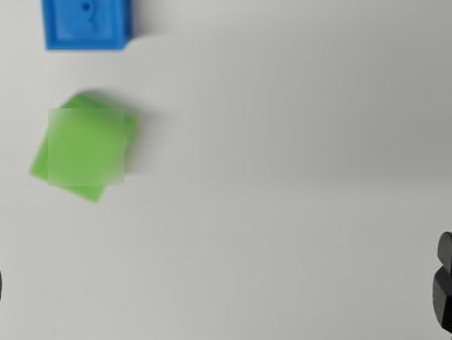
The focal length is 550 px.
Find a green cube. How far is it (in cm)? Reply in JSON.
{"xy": [85, 145], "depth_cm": 40.2}
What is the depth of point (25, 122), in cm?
45.0
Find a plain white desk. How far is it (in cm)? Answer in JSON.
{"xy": [363, 107], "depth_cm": 45.3}
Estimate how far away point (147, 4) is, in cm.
43.2
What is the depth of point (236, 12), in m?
0.434
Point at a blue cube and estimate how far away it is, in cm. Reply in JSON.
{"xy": [86, 10], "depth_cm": 38.2}
